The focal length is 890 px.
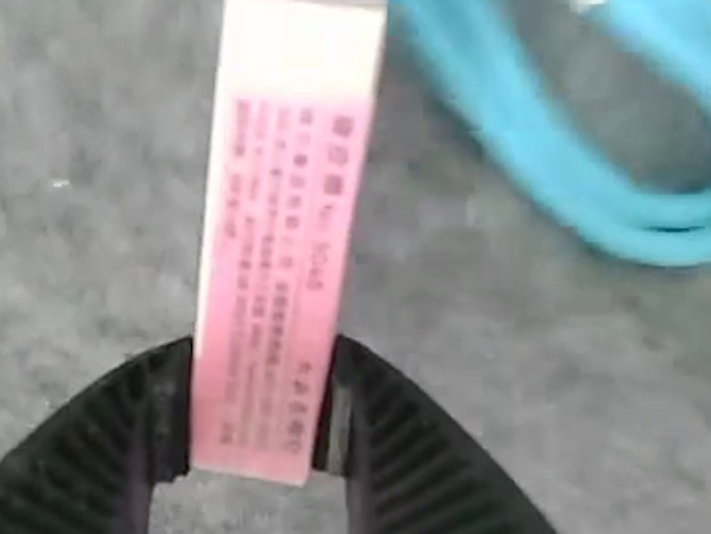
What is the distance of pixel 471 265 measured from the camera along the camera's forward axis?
0.488 ft

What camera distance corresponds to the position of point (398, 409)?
11.7 cm

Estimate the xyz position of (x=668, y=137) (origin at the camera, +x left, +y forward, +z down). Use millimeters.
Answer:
(-48, 140, -20)

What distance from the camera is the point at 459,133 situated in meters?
0.14

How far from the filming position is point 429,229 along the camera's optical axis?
146 millimetres

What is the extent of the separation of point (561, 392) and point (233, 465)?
0.06 meters

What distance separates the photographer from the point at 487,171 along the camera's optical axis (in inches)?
5.57

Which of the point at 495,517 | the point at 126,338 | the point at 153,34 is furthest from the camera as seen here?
the point at 126,338

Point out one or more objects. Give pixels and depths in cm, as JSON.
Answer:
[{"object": "pink bar", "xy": [271, 267], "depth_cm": 11.3}]

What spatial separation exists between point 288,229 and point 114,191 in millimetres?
44

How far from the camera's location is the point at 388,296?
0.15m

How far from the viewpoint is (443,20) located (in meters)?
0.12

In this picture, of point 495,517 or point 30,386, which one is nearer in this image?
point 495,517

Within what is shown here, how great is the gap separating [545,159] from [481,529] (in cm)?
6.0

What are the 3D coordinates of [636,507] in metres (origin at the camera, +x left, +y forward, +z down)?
(-0.052, 0.172, 0.044)

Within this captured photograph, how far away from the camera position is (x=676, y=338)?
0.16m

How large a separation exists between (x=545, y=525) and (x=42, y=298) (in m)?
0.09

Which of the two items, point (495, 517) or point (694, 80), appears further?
point (694, 80)
